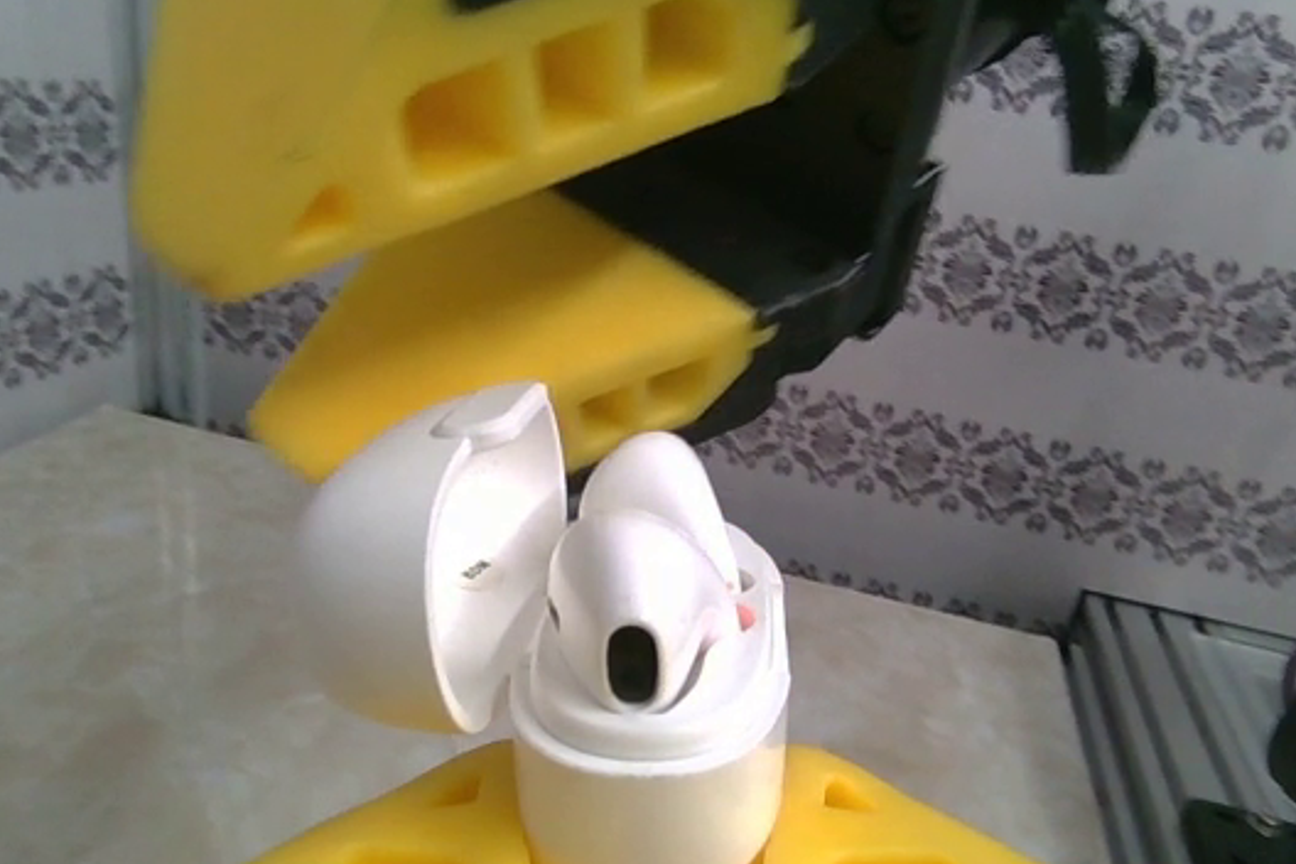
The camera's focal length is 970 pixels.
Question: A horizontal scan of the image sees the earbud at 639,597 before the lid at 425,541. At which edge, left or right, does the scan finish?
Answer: left

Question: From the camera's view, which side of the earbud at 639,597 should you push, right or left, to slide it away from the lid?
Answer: left

